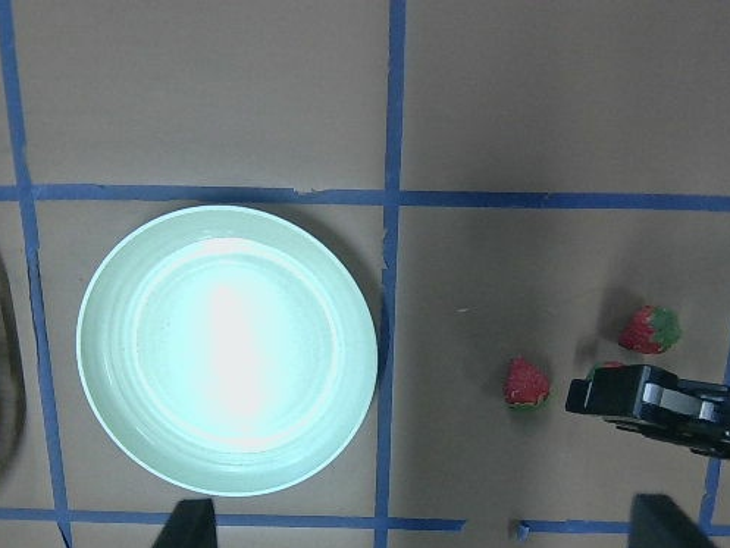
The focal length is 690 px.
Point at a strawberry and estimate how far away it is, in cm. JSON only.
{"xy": [651, 331], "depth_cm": 43.5}
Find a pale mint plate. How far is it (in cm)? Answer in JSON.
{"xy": [228, 338], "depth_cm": 46.4}
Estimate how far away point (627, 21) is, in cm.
41.2
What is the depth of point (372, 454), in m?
0.494
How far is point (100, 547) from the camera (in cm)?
51.8
